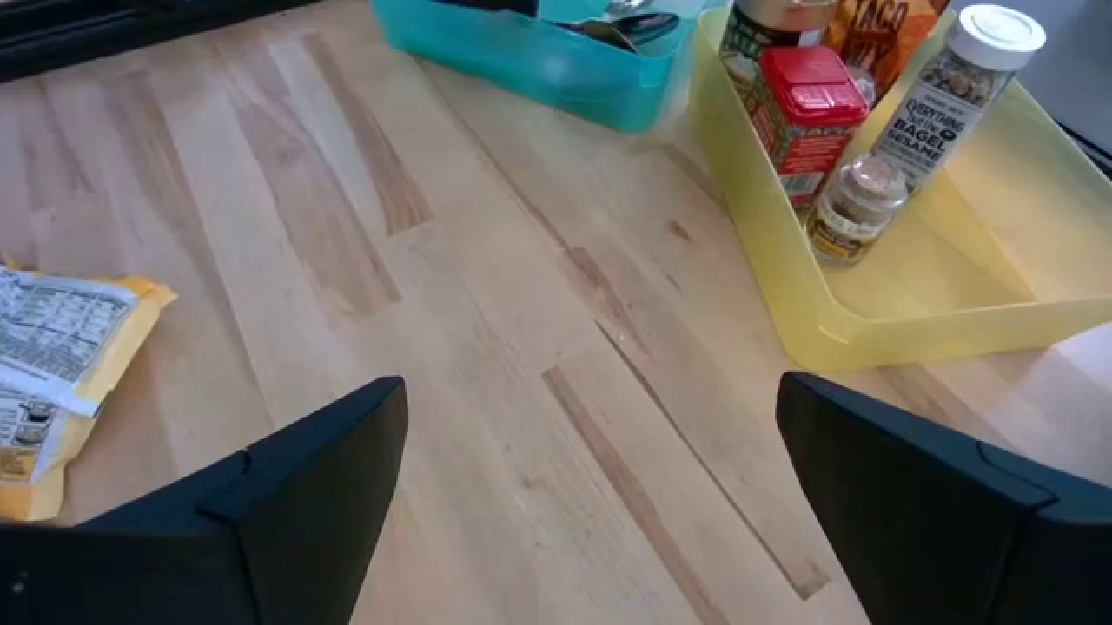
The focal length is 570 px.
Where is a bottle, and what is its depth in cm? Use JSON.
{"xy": [994, 37], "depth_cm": 29.9}
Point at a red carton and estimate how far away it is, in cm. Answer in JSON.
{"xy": [808, 111], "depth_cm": 30.7}
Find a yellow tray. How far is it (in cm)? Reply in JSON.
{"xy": [982, 278], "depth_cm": 34.8}
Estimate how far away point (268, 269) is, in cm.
33.6
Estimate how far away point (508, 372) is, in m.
0.305
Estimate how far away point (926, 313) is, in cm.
33.3
